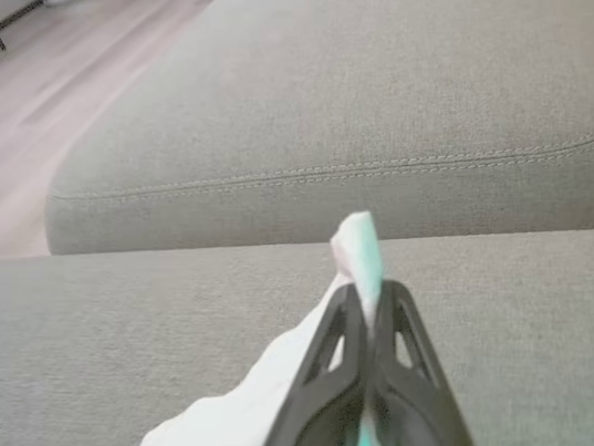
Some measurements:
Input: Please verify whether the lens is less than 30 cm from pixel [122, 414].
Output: yes
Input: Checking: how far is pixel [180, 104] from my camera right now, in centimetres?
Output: I'd say 52.9 cm.
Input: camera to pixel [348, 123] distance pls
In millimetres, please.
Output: The depth is 425 mm.
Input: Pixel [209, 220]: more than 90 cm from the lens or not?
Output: no
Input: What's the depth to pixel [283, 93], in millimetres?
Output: It's about 480 mm away.
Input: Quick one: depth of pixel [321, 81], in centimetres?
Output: Close to 47.2 cm.
